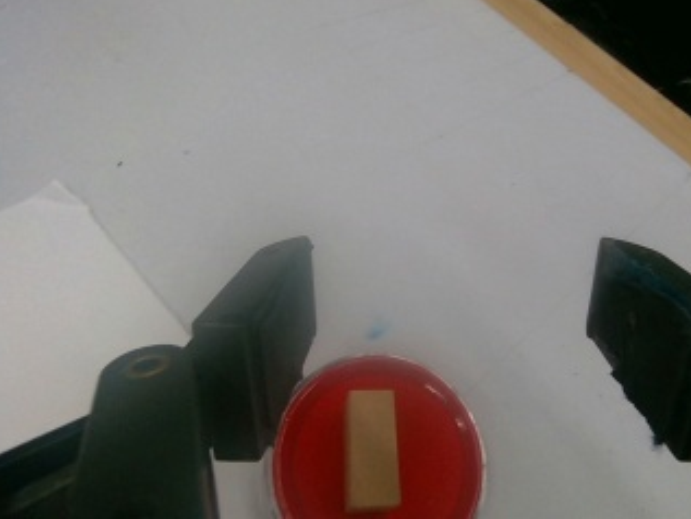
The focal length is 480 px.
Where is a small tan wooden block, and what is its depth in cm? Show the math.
Pixel: (373, 469)
Edges: (347, 451), (395, 451)
Apparent span = 395 - 347 = 48 px
Real span ≈ 1.5 cm
Depth = focal length * real span / apparent span = 480 * 1.5 / 48 = 15.0 cm
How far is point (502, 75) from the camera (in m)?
0.342
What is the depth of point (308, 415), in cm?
17.1
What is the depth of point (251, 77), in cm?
27.6
